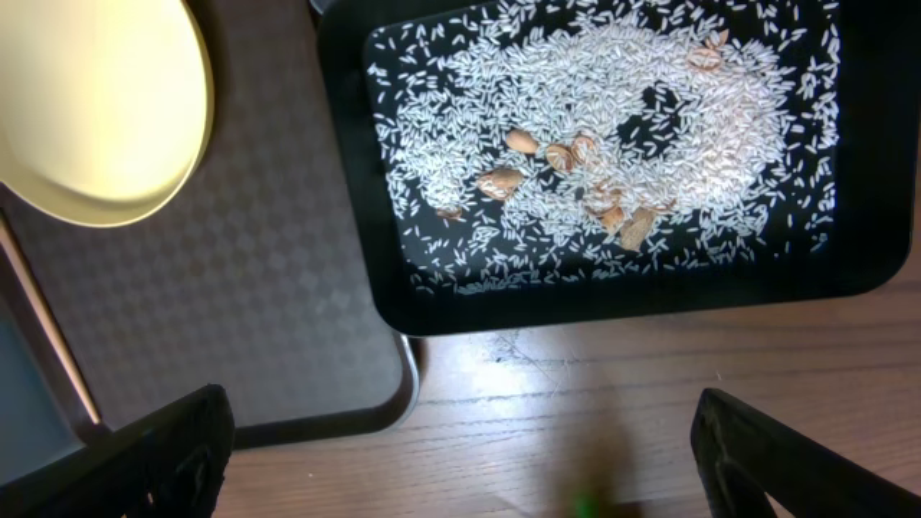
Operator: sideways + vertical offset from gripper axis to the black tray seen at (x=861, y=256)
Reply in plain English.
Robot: To line the gripper up with the black tray seen at (x=861, y=256) in its own frame, it should move 0.218 metres right and 0.033 metres down.
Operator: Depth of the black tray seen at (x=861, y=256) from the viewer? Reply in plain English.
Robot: From where the picture was taken, the black tray seen at (x=861, y=256) is about 0.250 metres away.
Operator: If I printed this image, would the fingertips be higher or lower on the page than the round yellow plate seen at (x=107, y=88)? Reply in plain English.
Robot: The fingertips are lower in the image.
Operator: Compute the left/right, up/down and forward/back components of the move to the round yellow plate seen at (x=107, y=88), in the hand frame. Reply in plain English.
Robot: To touch the round yellow plate seen at (x=107, y=88), the robot must shift its gripper 0.228 metres left, 0.046 metres up and 0.245 metres forward.
